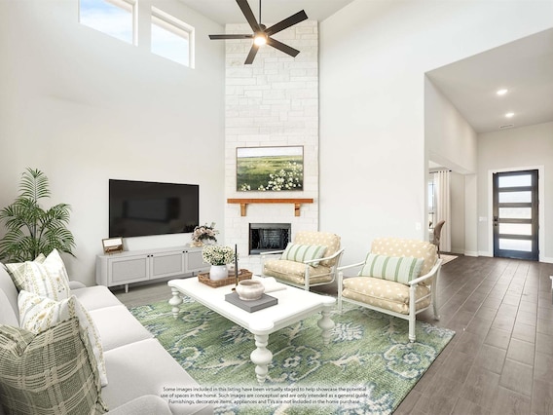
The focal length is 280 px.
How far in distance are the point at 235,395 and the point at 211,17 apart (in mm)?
6164

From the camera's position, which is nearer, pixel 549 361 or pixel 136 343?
pixel 136 343

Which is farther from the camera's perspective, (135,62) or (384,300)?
(135,62)

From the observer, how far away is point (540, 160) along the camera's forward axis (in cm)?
674

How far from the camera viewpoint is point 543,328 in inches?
117

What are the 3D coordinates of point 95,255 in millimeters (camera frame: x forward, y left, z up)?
(4021, 2664, -710)

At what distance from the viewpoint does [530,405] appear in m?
1.86

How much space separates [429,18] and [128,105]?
478 cm

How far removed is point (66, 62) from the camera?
3.82 metres

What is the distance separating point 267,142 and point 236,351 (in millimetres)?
3979

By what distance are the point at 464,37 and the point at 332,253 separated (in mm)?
3457

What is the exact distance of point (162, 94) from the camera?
4.79m

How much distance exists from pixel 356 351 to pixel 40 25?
5429 mm

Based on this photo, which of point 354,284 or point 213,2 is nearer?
point 354,284

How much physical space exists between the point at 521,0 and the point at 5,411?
18.3ft

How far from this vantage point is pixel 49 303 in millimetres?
1300

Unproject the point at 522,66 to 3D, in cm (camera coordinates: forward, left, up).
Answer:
(416, -350, 201)

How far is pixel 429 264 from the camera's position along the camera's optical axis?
121 inches

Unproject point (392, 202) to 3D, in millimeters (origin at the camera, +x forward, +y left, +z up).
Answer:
(4521, -1830, 85)

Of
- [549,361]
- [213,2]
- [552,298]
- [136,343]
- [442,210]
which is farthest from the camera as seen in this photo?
[442,210]

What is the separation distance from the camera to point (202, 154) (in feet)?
17.4

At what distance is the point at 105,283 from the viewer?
382cm

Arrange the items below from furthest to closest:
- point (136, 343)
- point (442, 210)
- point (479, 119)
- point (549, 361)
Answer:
point (442, 210)
point (479, 119)
point (549, 361)
point (136, 343)
